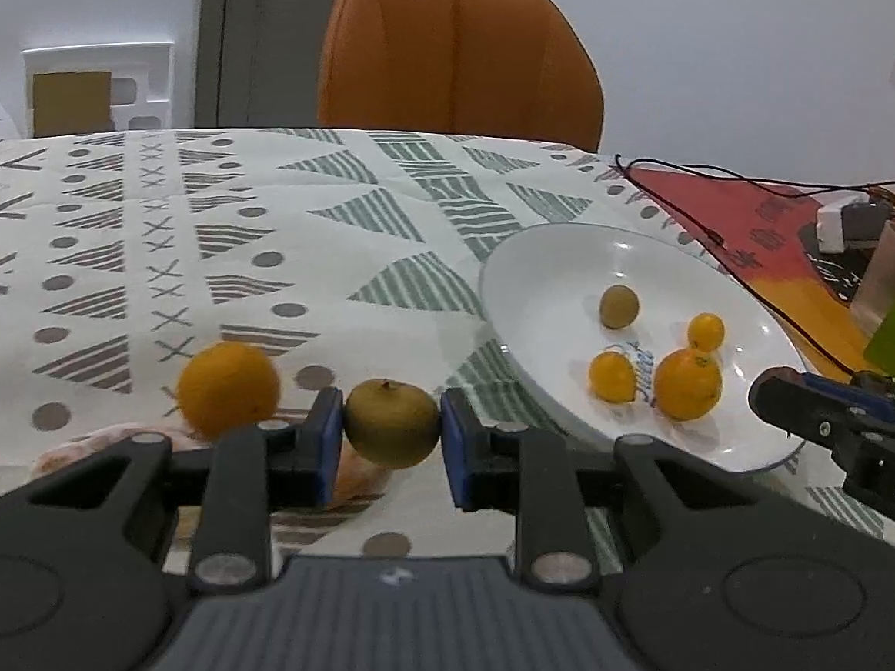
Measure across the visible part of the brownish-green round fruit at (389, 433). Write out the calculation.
Physical span ≈ 2.1 cm
Edge pixels: (382, 467), (400, 382)
Apparent span = √((400 - 382)² + (467 - 382)²) = 87 px
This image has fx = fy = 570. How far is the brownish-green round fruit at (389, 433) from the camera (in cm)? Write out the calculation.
Distance from the camera = focal length · physical span / apparent span = 570 · 2.1 / 87 = 13.8 cm
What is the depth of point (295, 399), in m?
0.259
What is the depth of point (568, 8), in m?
1.379
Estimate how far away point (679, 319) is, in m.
0.348
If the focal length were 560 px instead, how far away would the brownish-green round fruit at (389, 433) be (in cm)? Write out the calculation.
Distance from the camera = focal length · physical span / apparent span = 560 · 2.1 / 87 = 13.5 cm
